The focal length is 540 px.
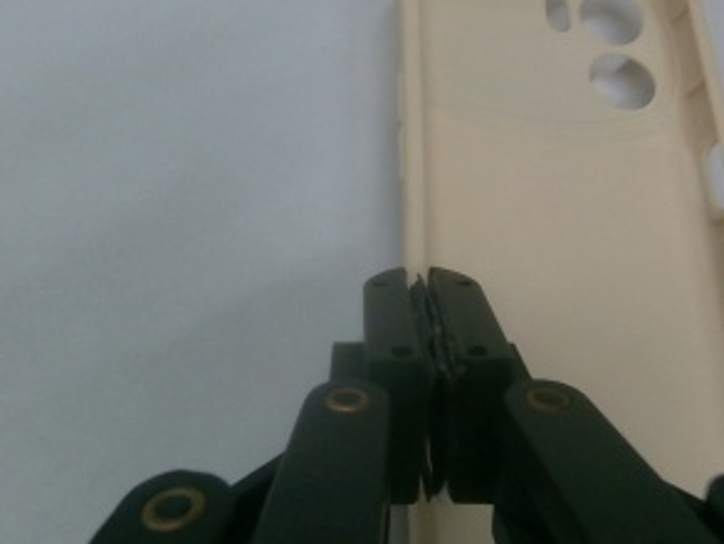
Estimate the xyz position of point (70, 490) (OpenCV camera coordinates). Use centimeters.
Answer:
(-5.6, 4.2, 10.2)

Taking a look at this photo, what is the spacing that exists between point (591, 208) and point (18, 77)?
137mm

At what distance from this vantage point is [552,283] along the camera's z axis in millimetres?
107

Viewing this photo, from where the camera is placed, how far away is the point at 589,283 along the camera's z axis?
0.107 metres

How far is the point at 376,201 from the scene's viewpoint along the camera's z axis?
0.424 ft

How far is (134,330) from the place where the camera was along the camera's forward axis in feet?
0.372

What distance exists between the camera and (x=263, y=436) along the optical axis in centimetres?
11.0

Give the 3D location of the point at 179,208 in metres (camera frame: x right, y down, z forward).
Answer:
(-0.042, -0.014, 0.124)

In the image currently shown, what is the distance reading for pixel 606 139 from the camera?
0.403ft

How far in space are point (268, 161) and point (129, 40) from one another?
49 mm

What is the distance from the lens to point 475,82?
13.0 centimetres

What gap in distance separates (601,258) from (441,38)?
0.231 ft

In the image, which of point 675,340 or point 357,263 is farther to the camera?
point 357,263

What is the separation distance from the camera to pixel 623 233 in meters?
0.112

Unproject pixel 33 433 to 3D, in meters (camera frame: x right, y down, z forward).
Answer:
(-0.064, 0.032, 0.104)

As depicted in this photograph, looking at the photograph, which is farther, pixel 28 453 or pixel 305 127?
pixel 305 127

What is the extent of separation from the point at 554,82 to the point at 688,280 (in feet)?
0.183

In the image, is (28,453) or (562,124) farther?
(562,124)

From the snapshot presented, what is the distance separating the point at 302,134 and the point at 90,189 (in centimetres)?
5.1

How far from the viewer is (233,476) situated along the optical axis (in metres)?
0.106

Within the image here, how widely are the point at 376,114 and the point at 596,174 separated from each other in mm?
55
